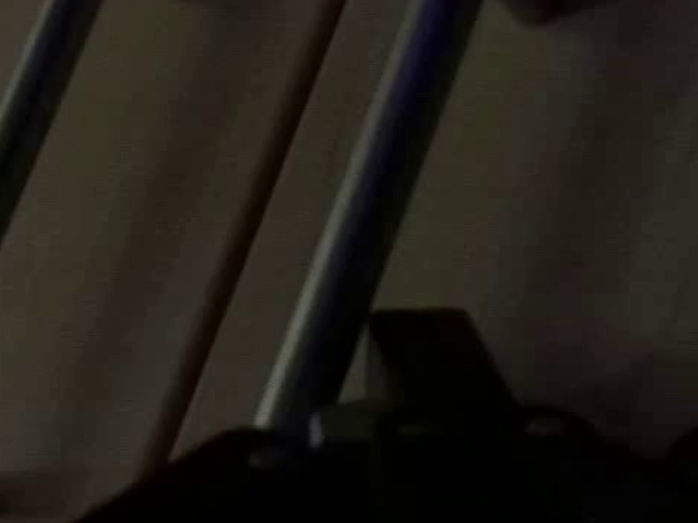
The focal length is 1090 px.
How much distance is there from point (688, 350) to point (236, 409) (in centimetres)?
8.3

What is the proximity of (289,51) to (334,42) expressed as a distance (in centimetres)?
1.1

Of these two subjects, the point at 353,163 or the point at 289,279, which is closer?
the point at 353,163

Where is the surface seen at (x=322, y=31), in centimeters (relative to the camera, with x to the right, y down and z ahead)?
(-0.6, -4.8, 22.7)

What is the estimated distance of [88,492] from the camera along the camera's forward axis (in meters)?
0.217

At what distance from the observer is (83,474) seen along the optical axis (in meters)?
0.219

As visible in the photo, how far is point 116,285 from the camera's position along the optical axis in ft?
0.762

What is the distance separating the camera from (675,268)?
172mm

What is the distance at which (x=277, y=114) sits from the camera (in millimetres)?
225

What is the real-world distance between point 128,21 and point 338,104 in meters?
0.071

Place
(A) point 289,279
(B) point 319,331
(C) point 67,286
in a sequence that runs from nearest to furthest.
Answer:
(B) point 319,331
(A) point 289,279
(C) point 67,286

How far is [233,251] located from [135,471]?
0.048 meters

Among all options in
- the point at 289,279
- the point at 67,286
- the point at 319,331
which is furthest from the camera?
the point at 67,286

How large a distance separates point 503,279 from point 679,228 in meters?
0.029

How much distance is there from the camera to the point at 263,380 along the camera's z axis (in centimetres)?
20.5

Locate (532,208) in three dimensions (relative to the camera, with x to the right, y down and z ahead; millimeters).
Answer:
(31, -9, 188)

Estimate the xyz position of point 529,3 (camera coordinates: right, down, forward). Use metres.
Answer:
(0.031, -0.045, 0.195)

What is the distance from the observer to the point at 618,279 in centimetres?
17.6

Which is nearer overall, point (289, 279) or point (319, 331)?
point (319, 331)

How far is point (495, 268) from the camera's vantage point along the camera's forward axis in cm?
18.7

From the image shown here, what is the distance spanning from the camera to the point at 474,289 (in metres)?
0.188

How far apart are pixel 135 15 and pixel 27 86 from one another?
4.6 centimetres
